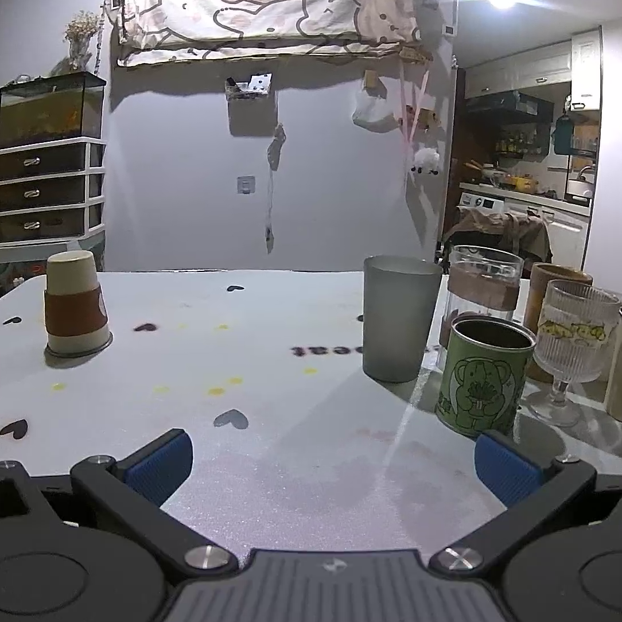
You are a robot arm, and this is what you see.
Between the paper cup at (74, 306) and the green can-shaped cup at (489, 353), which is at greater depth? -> the paper cup
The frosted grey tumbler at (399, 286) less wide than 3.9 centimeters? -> no
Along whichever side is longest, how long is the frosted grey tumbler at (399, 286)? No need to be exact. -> about 12 centimeters
